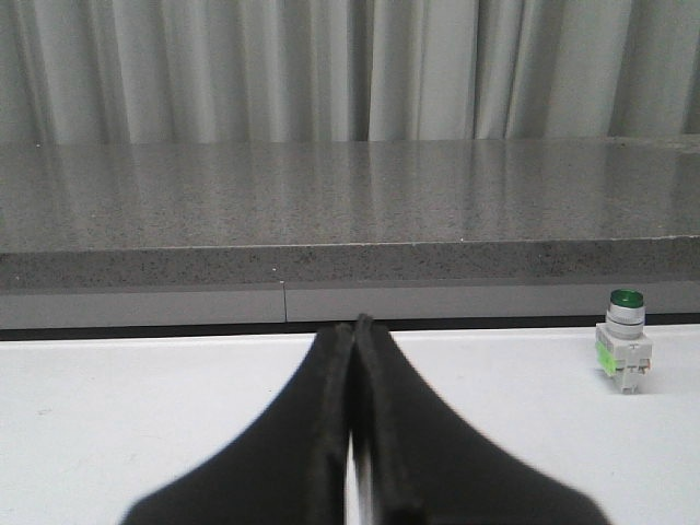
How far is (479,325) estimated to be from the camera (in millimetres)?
560

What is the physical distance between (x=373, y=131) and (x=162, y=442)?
814 millimetres

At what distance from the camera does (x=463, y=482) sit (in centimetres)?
6.2

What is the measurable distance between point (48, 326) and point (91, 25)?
75.6 centimetres

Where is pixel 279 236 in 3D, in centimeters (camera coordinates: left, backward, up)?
(7.2, -54.1, 0.1)

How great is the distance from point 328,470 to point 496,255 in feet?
1.548

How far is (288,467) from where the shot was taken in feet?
0.218

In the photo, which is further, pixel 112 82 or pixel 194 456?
pixel 112 82

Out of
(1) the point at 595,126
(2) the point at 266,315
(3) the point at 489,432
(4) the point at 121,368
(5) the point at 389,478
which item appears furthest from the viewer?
(1) the point at 595,126

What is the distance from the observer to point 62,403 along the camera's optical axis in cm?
44.6

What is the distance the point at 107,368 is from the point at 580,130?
103.0cm

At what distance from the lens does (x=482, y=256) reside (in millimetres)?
519

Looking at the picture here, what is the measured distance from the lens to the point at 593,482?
1.167 ft

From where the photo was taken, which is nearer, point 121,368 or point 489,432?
point 489,432

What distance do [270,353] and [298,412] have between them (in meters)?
0.443

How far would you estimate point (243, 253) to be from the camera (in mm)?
516

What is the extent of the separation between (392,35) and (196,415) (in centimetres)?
83.7

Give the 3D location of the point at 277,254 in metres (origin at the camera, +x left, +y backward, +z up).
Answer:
(0.071, -0.517, -0.016)

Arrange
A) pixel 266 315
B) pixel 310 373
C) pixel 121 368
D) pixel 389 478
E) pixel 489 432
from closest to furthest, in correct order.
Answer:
pixel 389 478, pixel 310 373, pixel 489 432, pixel 121 368, pixel 266 315

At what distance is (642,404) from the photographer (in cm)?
43.0

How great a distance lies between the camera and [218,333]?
21.93 inches

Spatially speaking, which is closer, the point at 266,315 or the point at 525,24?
the point at 266,315

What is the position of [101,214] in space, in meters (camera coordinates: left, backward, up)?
(0.290, -0.628, 0.027)
